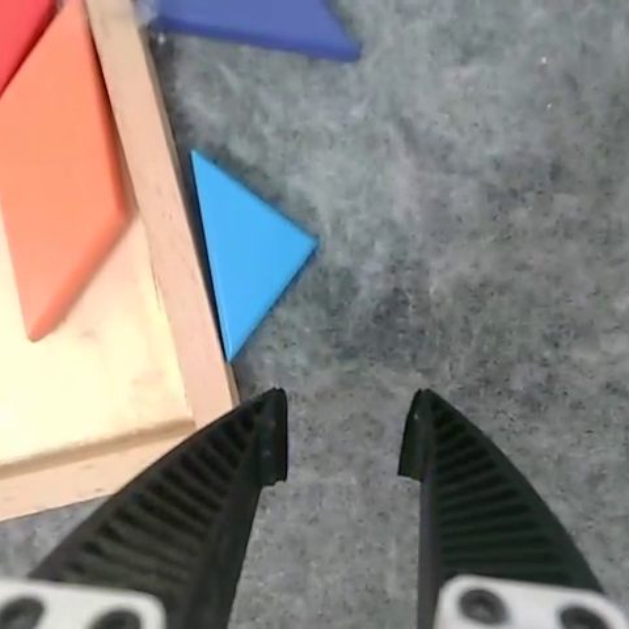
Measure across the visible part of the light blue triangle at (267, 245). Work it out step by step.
Physical size ~ 2.4 cm
Opposite edges: (209, 256), (311, 238)
Size in the image = sqrt((311 - 209)**2 + (256 - 238)**2) = 104 px
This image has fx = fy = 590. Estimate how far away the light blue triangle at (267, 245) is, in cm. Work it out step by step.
Depth = focal length * physical size / size in the image = 590 * 2.4 / 104 = 13.6 cm
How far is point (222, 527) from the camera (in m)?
0.090
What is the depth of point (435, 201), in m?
0.144
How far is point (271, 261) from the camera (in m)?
0.138
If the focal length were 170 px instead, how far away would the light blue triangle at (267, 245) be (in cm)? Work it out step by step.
Depth = focal length * physical size / size in the image = 170 * 2.4 / 104 = 3.9 cm
